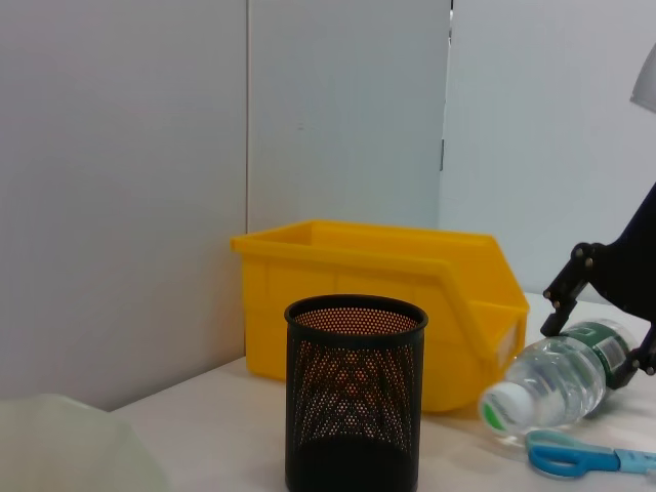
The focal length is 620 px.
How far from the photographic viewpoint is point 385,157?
761 mm

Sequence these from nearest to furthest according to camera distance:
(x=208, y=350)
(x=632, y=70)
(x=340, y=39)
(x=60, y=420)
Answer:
(x=60, y=420), (x=208, y=350), (x=340, y=39), (x=632, y=70)

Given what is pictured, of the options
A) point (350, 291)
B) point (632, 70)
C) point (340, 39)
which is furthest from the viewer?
point (632, 70)

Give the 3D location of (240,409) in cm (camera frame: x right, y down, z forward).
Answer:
(-6.0, 12.1, 46.8)

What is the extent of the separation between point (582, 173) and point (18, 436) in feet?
2.31

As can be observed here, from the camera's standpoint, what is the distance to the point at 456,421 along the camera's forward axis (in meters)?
0.46

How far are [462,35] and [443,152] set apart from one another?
0.16 m

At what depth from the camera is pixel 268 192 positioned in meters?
0.59

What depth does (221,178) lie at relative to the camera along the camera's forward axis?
536 millimetres

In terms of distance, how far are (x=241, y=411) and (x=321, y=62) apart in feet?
1.17

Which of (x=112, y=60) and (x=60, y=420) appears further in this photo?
(x=112, y=60)

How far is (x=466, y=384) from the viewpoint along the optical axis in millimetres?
447

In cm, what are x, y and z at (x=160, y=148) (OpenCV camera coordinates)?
(-12.2, -7.6, 47.7)

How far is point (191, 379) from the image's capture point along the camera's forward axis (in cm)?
52.2

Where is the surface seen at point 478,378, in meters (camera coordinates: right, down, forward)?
(0.111, 0.093, 0.445)

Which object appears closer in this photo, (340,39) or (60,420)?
(60,420)

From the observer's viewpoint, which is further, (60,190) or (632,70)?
(632,70)

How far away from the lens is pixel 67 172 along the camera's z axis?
0.42m

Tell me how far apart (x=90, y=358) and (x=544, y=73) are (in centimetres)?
64.7

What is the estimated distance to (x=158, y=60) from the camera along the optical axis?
1.530ft

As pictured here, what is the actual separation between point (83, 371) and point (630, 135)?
667 millimetres

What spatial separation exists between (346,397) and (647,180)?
1.955ft

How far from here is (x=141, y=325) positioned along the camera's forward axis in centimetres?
48.4
